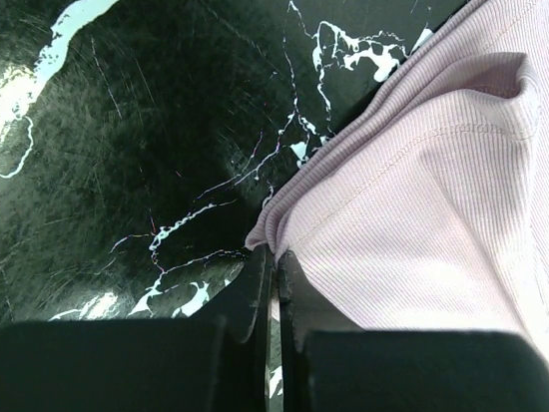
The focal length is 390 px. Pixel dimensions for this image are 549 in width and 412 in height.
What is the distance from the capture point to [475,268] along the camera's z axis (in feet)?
0.625

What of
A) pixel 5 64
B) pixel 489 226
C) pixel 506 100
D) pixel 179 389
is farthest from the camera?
pixel 489 226

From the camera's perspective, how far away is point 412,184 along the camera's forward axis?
0.162 m

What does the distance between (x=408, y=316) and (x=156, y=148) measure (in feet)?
0.457

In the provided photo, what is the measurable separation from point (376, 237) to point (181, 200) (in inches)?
3.24

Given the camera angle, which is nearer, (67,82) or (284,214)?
(67,82)

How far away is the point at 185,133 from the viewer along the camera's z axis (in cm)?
13.0

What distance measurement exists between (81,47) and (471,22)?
0.463ft

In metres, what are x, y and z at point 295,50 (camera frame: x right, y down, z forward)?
(0.007, -0.054, 0.134)

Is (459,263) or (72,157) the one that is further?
(459,263)

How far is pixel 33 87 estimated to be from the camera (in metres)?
0.111

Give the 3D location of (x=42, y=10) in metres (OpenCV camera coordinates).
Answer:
(-0.063, -0.053, 0.107)

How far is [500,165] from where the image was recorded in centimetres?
15.2

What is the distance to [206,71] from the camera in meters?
0.126

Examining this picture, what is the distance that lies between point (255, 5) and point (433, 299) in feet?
0.502

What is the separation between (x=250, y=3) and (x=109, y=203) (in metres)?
0.079

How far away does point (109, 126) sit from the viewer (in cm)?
12.1

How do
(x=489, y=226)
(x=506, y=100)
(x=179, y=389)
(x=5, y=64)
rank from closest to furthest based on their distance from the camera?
(x=179, y=389), (x=5, y=64), (x=506, y=100), (x=489, y=226)

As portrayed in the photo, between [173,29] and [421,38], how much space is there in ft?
0.310

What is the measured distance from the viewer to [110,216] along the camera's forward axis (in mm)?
129

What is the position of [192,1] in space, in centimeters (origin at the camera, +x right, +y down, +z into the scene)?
(-2.5, -6.2, 11.9)

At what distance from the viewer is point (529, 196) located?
157mm

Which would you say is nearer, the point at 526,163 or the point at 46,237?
the point at 46,237
